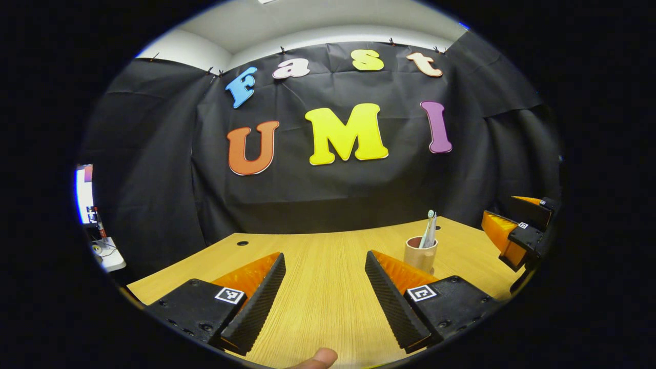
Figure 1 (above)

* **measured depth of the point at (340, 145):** 0.660 m
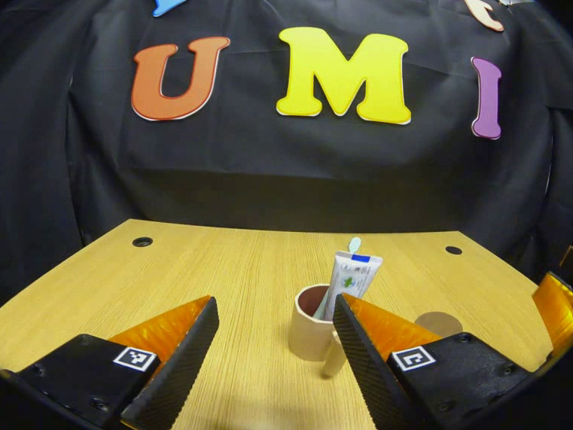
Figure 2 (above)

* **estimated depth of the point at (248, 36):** 0.471 m
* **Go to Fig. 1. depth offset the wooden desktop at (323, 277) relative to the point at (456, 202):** -0.259 m
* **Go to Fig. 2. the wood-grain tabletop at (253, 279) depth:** 0.421 m
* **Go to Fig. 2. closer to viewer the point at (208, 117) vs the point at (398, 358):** the point at (398, 358)
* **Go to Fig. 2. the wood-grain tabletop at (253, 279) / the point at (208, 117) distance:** 0.447 m
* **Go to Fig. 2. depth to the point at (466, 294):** 0.353 m
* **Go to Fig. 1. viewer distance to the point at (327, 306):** 0.235 m
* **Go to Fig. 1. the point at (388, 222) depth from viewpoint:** 0.664 m
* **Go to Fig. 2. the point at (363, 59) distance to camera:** 0.471 m
